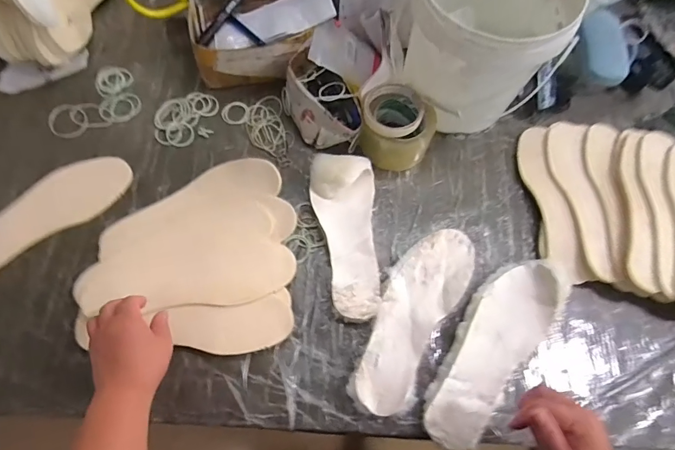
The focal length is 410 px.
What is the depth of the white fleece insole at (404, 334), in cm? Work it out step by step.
Endpoints: (454, 229), (368, 412)
Physical span ~ 27.1 cm
Span in the image = sqrt((454 - 368)**2 + (412 - 229)**2) = 202 px
Depth = focal length * physical span / span in the image = 410 * 27.1 / 202 = 55.0 cm
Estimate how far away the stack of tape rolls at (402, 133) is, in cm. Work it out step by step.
Endpoints: (398, 84), (398, 172)
Physical span ~ 13.6 cm
Span in the image = 172 - 84 = 88 px
Depth = focal length * physical span / span in the image = 410 * 13.6 / 88 = 63.4 cm
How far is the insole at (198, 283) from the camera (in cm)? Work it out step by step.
Endpoints: (73, 285), (296, 267)
Physical span ~ 30.6 cm
Span in the image = sqrt((296 - 73)**2 + (285 - 267)**2) = 224 px
Depth = focal length * physical span / span in the image = 410 * 30.6 / 224 = 56.0 cm
